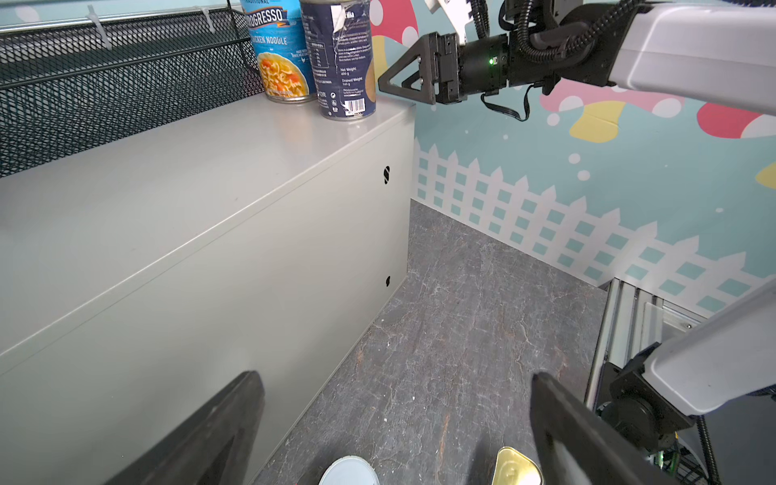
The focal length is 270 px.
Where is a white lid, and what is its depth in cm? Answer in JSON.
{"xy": [348, 470], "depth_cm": 32.5}
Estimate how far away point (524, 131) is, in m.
0.567
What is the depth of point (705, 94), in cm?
20.8
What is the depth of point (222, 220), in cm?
19.7
